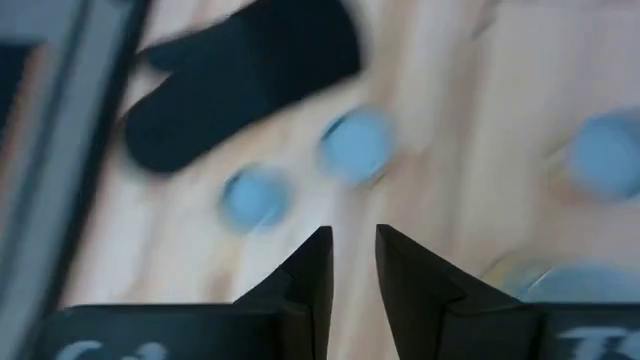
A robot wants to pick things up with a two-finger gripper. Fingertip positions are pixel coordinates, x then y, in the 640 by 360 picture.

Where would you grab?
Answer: [[323, 176], [397, 133]]

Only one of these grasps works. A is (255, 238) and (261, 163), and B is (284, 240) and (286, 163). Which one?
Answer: A

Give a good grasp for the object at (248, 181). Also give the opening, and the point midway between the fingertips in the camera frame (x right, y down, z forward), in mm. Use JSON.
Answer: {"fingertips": [[247, 234], [264, 167]], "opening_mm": 76, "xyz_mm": [-74, 19, 360]}

